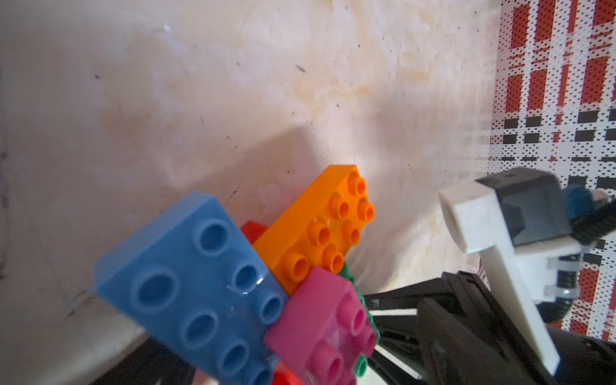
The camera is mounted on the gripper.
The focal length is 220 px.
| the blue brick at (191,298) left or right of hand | left |
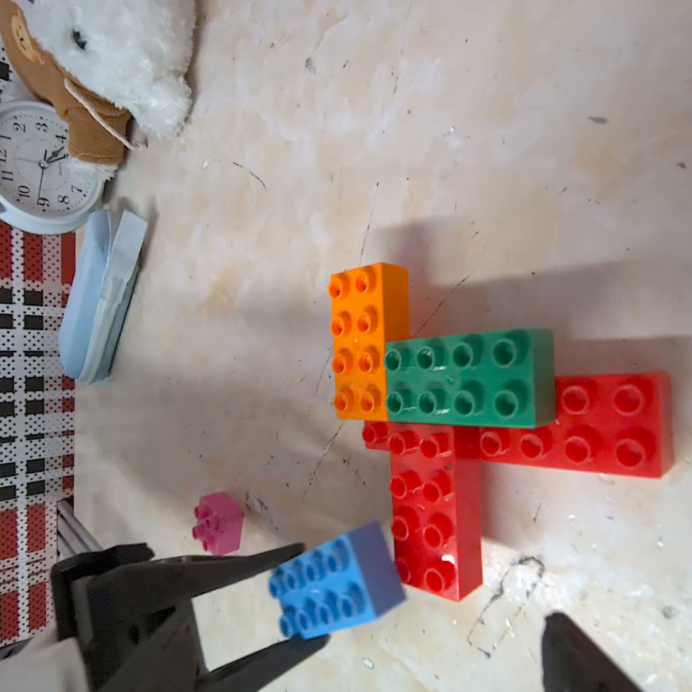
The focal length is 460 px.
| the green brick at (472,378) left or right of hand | right |
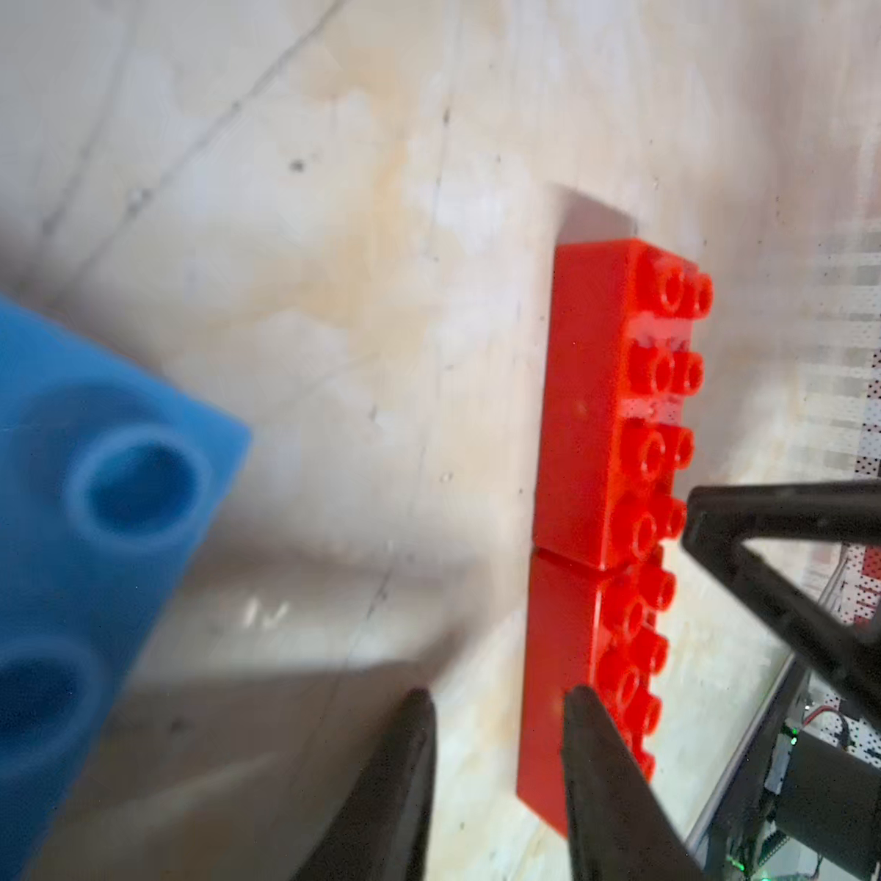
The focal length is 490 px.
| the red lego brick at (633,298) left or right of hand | right |
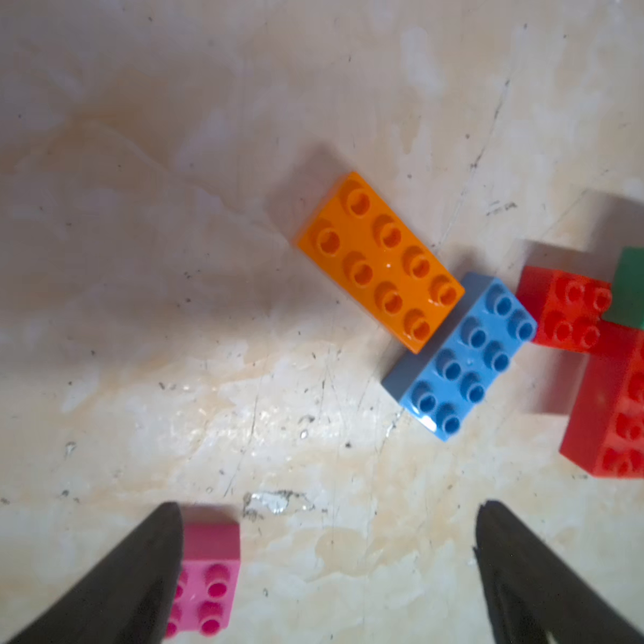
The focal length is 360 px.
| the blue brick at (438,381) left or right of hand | right |
